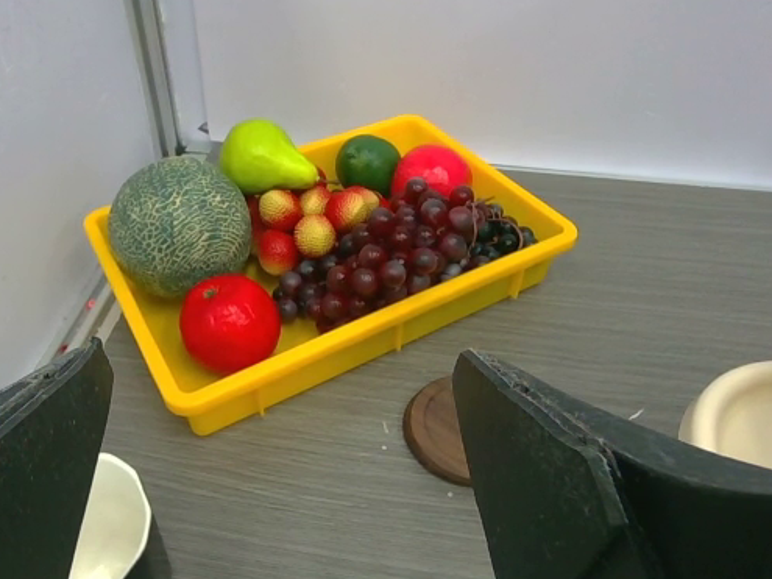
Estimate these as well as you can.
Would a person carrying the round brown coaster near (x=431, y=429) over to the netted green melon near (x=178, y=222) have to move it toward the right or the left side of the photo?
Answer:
left
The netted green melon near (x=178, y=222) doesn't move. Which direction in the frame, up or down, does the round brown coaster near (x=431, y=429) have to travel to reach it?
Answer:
up
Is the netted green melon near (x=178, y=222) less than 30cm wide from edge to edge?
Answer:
yes
